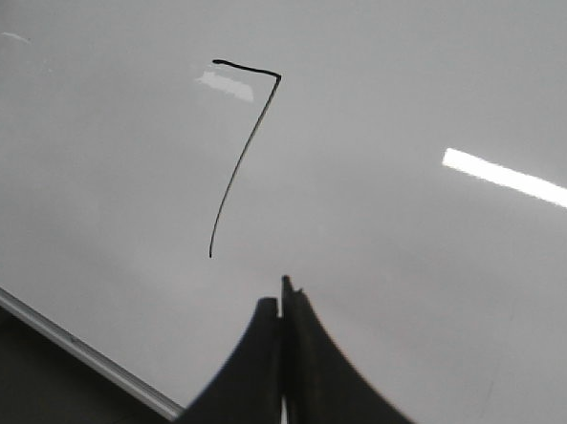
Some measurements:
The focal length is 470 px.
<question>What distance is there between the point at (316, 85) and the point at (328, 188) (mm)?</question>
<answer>84</answer>
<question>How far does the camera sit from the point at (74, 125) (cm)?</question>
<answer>46.4</answer>
